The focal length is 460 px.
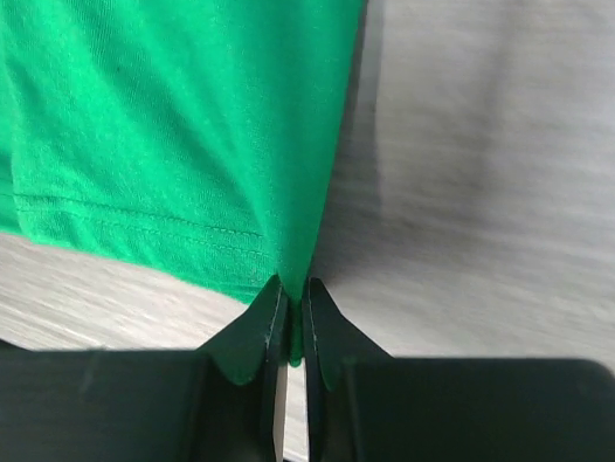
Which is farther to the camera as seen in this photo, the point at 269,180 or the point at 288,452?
the point at 288,452

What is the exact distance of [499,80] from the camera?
0.107 meters

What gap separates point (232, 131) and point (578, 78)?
0.089 m

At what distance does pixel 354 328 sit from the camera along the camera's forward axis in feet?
0.331

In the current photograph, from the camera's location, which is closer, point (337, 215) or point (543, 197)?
point (543, 197)

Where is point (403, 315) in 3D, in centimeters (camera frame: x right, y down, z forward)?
(3.1, 2.7, 14.6)

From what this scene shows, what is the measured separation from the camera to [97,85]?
14.9cm

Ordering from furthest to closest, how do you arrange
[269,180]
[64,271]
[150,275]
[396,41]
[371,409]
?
[64,271] > [150,275] > [269,180] > [396,41] > [371,409]

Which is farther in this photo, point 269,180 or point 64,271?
point 64,271

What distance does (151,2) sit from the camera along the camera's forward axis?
0.131 metres

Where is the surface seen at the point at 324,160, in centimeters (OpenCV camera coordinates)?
(0.5, -2.0, 12.9)

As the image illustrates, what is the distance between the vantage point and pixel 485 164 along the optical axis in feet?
0.381

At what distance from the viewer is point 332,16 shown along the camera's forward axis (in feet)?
0.368

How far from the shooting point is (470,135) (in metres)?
0.115

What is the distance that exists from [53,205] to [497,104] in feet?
0.533

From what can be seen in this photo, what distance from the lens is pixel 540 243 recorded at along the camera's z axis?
11.9 cm

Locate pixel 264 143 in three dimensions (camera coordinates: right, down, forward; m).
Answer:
(-0.012, -0.025, 0.129)

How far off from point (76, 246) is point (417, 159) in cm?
14.0

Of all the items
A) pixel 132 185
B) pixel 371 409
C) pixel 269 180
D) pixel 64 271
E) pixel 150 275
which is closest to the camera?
pixel 371 409

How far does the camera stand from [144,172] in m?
0.156

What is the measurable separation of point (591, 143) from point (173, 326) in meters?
0.165

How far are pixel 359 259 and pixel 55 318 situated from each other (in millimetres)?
176

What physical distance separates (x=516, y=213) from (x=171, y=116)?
0.105 m
